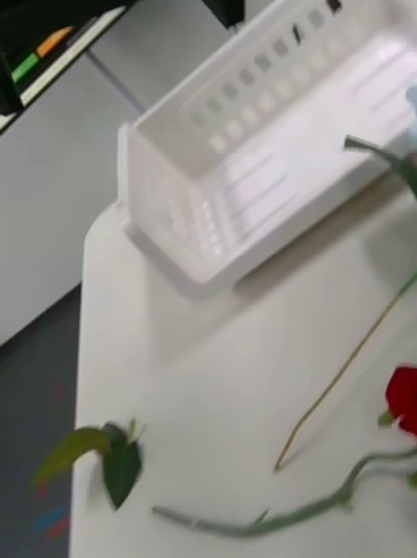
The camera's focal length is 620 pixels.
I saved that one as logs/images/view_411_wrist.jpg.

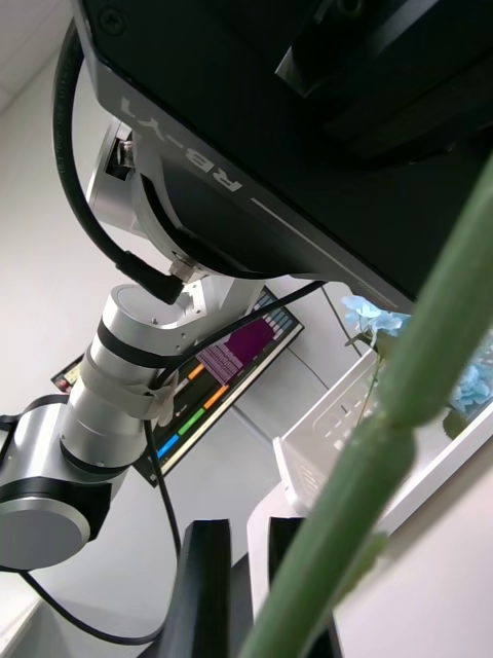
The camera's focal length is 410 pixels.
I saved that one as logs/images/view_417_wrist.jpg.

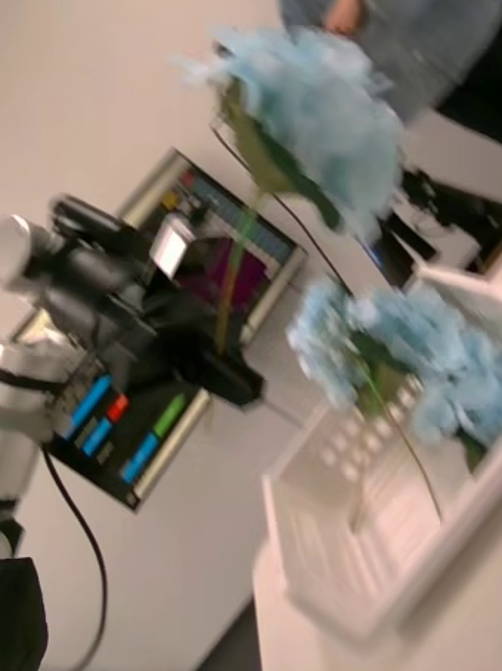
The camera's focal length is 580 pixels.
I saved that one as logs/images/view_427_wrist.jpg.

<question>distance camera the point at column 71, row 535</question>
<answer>99.6 inches</answer>
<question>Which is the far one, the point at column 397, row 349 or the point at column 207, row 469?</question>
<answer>the point at column 207, row 469</answer>
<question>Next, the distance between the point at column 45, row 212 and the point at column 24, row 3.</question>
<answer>30.2 inches</answer>
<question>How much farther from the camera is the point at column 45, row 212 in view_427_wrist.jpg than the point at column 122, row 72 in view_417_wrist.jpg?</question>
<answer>85.4 inches</answer>
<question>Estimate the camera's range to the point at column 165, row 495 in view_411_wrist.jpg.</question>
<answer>18.4 inches</answer>
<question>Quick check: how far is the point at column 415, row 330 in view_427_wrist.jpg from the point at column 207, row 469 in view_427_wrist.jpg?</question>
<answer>77.0 inches</answer>
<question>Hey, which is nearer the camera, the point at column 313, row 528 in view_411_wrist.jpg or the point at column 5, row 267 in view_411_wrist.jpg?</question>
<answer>the point at column 313, row 528 in view_411_wrist.jpg</answer>
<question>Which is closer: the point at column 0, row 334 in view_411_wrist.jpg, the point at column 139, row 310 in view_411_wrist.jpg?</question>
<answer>the point at column 139, row 310 in view_411_wrist.jpg</answer>
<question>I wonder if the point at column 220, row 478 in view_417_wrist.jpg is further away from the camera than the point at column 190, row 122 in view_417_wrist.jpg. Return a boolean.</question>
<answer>true</answer>
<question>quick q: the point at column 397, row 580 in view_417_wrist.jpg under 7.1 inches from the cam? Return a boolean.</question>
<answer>false</answer>
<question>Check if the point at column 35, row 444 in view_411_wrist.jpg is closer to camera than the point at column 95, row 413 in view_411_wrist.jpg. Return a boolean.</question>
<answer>false</answer>
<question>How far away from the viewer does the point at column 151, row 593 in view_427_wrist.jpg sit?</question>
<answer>103.0 inches</answer>
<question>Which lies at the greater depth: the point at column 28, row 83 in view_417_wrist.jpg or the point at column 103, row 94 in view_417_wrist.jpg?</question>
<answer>the point at column 28, row 83 in view_417_wrist.jpg</answer>
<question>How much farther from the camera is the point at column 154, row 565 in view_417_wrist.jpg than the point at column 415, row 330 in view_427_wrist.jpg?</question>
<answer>67.5 inches</answer>
